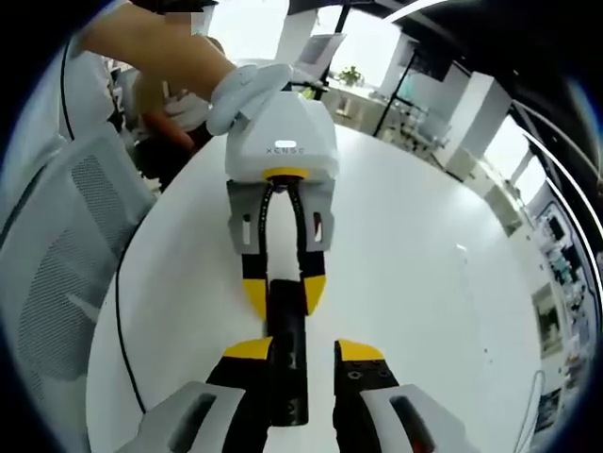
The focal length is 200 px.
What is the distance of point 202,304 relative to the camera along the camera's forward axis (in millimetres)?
185

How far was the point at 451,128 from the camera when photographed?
2027 millimetres

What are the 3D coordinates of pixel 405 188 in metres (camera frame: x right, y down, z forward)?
(0.256, -0.132, 0.436)

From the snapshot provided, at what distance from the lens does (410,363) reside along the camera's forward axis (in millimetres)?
192

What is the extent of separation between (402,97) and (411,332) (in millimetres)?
1816

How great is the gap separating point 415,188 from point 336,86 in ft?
5.653

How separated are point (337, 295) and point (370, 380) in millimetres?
165

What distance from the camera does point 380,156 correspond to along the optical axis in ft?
1.690

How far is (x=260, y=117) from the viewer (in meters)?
0.089

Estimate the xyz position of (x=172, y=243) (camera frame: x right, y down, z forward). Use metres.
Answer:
(-0.166, 0.003, 0.215)

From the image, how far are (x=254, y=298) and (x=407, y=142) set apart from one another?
116.37 inches

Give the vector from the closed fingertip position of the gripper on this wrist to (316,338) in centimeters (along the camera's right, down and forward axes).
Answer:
(0.3, 4.8, 6.7)

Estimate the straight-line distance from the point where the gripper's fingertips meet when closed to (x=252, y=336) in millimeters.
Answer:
91

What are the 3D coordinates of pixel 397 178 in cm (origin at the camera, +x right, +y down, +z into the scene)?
(24.4, -16.1, 45.5)

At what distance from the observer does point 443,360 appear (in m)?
0.200

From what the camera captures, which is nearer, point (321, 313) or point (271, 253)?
point (321, 313)

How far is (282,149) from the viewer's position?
0.303 ft

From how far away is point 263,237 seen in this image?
0.168 meters

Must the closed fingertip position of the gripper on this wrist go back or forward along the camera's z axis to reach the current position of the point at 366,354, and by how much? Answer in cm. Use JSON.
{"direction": "back", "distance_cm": 4.1}

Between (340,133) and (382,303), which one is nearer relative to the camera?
(382,303)

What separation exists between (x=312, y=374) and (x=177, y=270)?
188 millimetres

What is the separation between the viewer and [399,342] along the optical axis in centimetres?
20.8

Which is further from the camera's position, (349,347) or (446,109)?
(446,109)

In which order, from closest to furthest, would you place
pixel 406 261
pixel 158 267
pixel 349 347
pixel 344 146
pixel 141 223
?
pixel 349 347
pixel 158 267
pixel 141 223
pixel 406 261
pixel 344 146

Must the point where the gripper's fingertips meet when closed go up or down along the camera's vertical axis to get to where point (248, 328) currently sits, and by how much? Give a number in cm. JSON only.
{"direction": "down", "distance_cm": 3.4}

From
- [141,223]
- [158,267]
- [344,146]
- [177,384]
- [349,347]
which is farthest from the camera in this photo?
[344,146]

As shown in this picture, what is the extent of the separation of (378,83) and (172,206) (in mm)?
2882
